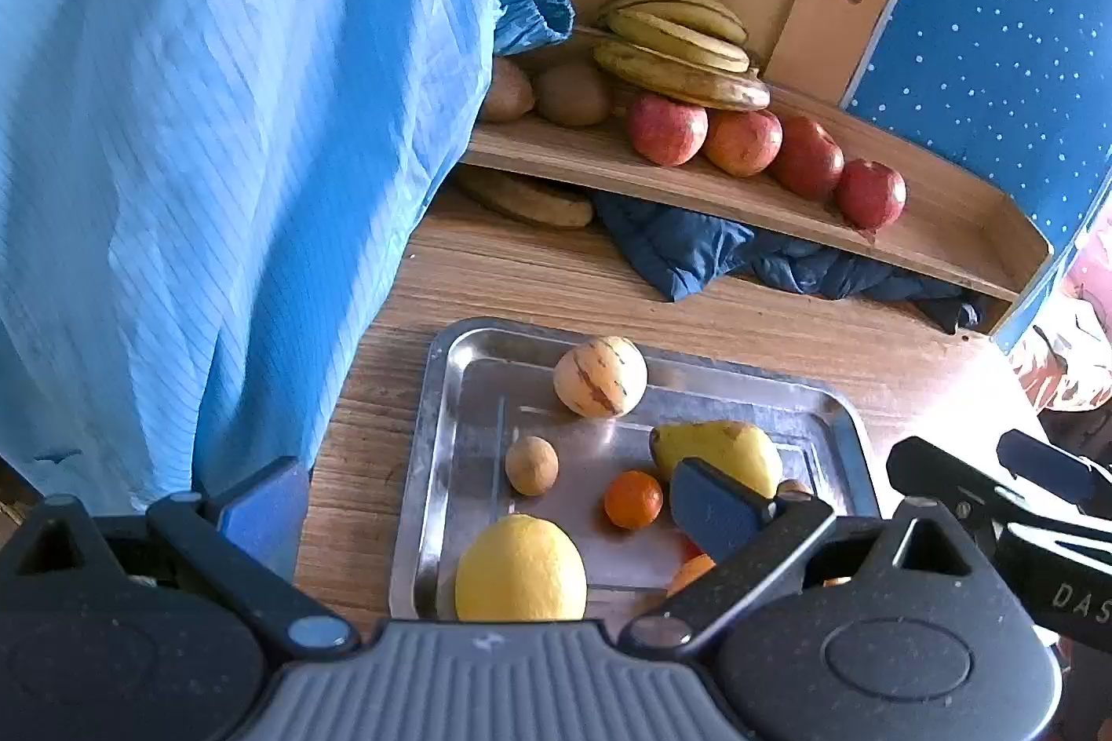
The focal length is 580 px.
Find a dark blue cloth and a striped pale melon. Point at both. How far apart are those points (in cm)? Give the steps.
Dark blue cloth: pixel (758, 256), depth ~ 40.1 cm
Striped pale melon: pixel (599, 375), depth ~ 27.1 cm
Offset in the image plane ~ 16.7 cm
Depth offset = 40.1 - 27.1 = 13.0 cm
Straight-line distance = sqrt(offset in the image plane**2 + depth offset**2) = sqrt(16.7**2 + 13.0**2) = 21.2 cm
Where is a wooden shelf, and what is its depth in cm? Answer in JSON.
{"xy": [720, 186], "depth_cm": 37.7}
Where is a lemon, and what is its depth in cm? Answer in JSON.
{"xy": [520, 571], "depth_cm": 19.4}
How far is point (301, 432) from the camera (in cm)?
24.7
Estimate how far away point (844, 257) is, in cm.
41.5
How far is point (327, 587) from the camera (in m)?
0.216
